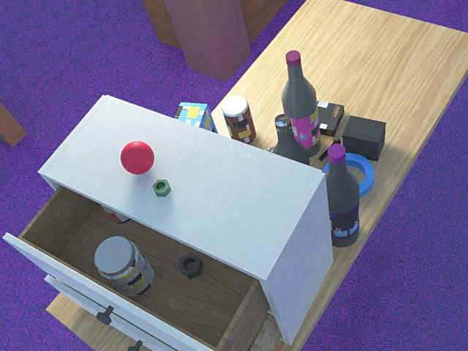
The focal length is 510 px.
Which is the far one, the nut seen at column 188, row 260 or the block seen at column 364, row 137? That's the block.
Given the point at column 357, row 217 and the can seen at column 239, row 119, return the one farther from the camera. The can seen at column 239, row 119 is the farther one.
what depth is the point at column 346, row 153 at The camera is 1212mm from the point at column 346, row 153.
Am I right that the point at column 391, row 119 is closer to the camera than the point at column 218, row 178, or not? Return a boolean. false
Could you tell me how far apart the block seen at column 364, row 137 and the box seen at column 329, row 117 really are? I get 140mm.
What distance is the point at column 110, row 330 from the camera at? Somewhere near 1091mm.
